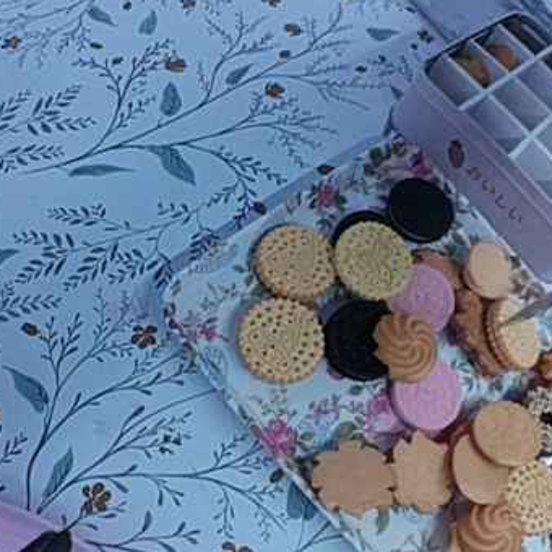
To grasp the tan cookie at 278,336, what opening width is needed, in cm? 4.7 cm
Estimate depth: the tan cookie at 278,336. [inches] 11.6 in
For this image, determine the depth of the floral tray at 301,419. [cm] 29.2 cm
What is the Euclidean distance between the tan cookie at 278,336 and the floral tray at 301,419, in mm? 46 mm
